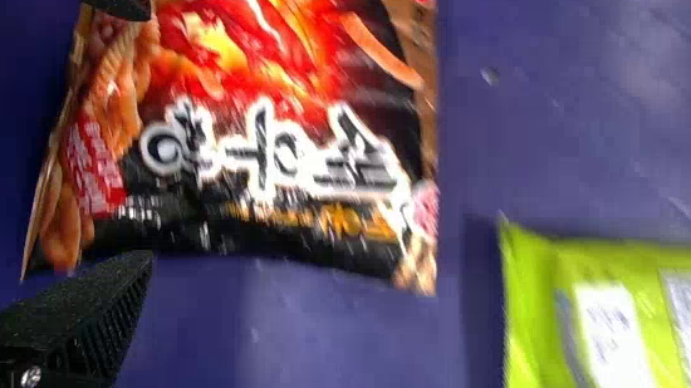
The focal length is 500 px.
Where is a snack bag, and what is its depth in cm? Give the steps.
Location: (255, 121)
Edge pixels: (61, 115), (434, 134)
Apparent span = sqrt((434 - 61)^2 + (134 - 115)^2) = 373 px
Real span: about 18.8 cm
Depth = focal length * real span / apparent span = 500 * 18.8 / 373 = 25.2 cm
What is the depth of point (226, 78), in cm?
24.3
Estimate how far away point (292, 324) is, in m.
0.263
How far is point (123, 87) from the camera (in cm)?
24.5
